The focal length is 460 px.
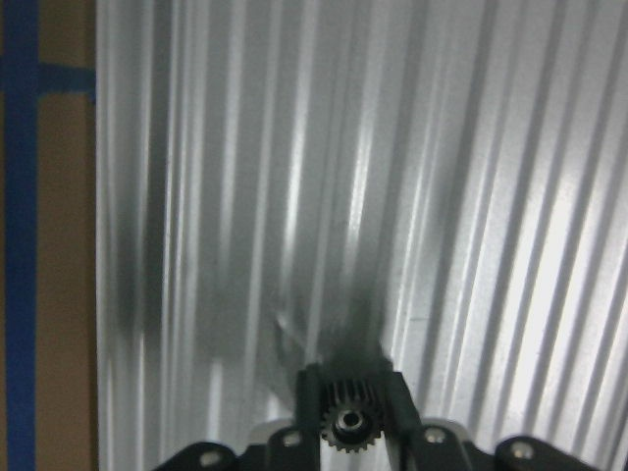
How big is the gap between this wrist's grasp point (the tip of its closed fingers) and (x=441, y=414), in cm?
3.3

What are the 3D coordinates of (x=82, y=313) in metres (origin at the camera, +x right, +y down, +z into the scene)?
(-0.076, 0.026, 0.149)

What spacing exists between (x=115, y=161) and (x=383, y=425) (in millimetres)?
107

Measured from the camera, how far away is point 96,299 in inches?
5.80

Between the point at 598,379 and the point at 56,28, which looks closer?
the point at 56,28

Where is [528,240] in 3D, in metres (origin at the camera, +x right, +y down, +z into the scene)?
(0.069, 0.002, 0.149)

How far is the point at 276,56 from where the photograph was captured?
0.437 ft

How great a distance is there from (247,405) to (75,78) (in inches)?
4.64

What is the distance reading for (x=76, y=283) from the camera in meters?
0.147

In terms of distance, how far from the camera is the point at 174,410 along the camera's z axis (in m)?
0.157

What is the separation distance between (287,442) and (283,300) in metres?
0.048

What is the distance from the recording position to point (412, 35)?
133 mm

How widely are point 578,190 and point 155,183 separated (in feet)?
0.437

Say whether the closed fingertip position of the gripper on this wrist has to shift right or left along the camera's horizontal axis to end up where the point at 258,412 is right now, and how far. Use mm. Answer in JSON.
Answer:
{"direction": "left", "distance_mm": 32}

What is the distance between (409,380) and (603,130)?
102 mm

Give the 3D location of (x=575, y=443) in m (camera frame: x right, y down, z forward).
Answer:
(0.095, 0.076, 0.167)

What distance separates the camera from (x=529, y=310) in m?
0.155

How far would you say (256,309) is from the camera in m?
0.151

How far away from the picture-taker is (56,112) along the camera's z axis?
13.5 cm

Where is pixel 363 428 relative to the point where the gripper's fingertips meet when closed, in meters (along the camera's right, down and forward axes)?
(0.003, 0.002, -0.018)

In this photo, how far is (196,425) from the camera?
0.159 metres

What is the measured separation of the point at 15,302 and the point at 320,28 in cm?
12.9

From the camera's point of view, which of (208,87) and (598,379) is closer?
(208,87)
